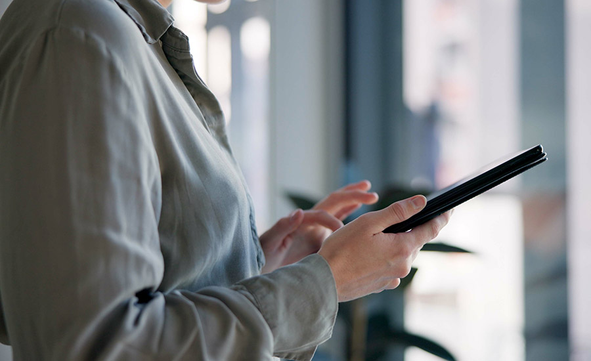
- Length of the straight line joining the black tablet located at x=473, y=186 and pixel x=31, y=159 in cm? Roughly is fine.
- around 49 cm
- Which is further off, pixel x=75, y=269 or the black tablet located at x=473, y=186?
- the black tablet located at x=473, y=186
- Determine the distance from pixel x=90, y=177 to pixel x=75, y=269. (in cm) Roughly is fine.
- around 9 cm
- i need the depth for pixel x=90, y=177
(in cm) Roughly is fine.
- around 78 cm
